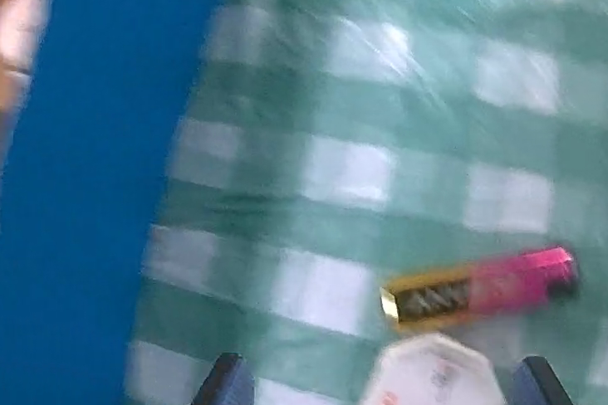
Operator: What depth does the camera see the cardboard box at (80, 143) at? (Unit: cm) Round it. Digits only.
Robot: 15
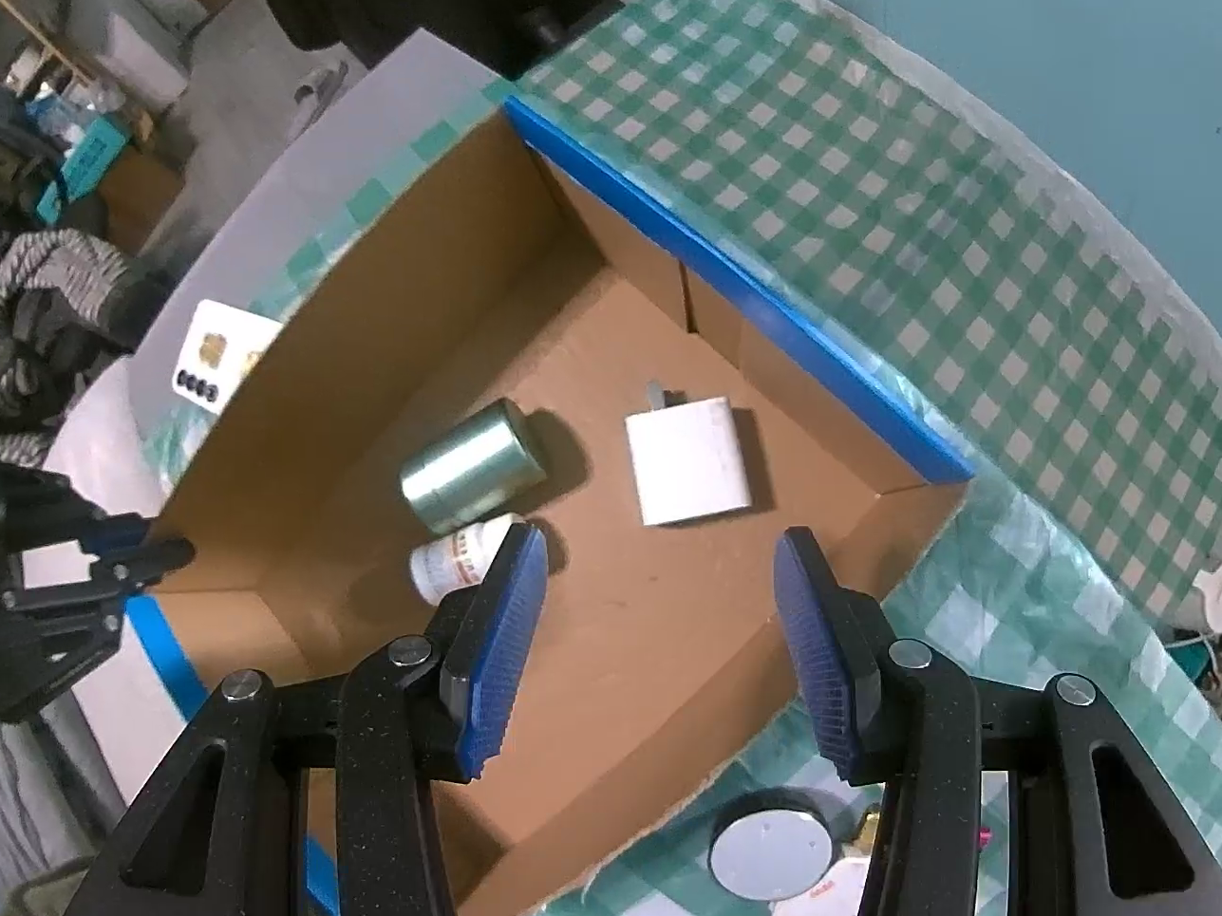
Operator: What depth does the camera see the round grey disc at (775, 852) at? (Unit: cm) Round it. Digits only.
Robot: 21
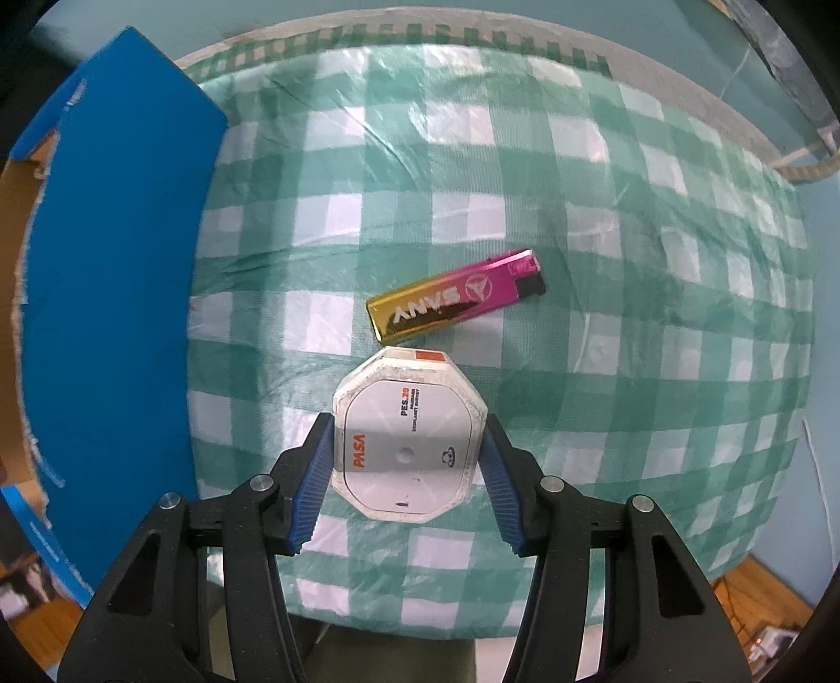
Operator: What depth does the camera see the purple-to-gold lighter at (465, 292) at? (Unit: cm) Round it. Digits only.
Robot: 14
